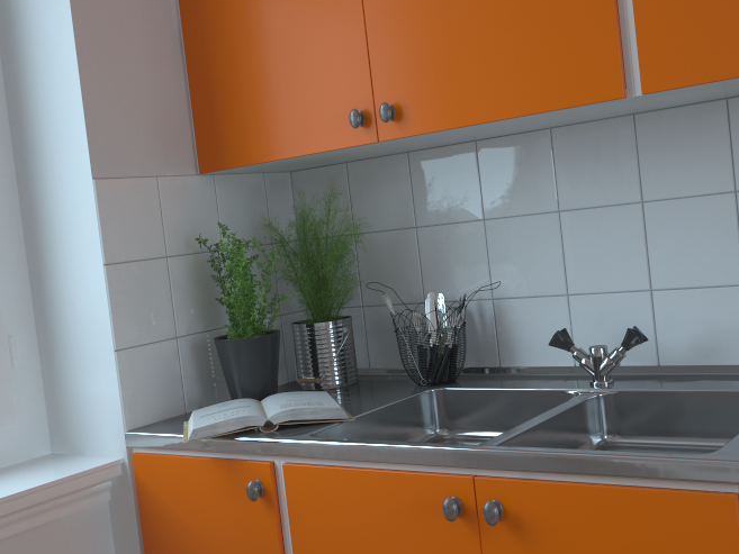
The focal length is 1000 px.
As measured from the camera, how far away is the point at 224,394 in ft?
7.83

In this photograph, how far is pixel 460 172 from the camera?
2.36 m

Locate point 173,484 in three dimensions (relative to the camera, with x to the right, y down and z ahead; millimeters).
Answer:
(-408, 434, 2059)

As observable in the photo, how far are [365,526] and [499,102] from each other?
2.69 feet

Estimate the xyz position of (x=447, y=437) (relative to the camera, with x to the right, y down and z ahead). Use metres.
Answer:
(0.17, 0.36, 2.24)

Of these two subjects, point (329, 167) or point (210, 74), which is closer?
point (210, 74)

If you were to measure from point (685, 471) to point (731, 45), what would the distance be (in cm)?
69

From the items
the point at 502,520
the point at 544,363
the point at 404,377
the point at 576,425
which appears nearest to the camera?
the point at 502,520

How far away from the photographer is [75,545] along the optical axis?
2108 millimetres

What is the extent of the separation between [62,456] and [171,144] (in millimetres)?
760

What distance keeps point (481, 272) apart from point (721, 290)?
1.77 feet

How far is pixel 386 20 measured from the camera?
201 centimetres

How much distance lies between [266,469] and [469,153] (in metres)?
0.90

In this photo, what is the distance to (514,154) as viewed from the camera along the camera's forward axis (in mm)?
2276

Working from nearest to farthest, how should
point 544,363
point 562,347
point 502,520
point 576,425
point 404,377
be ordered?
1. point 502,520
2. point 576,425
3. point 562,347
4. point 544,363
5. point 404,377

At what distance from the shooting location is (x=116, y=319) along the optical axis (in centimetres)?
213

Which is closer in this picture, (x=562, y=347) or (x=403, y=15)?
(x=403, y=15)

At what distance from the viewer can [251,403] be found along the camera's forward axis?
6.88ft

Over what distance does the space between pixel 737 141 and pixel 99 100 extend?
4.32ft

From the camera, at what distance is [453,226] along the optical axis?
2.38m

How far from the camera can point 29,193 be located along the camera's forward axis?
2.23 meters

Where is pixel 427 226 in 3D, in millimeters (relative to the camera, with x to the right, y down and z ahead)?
(141, -123, 2431)

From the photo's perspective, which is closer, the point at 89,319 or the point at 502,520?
the point at 502,520
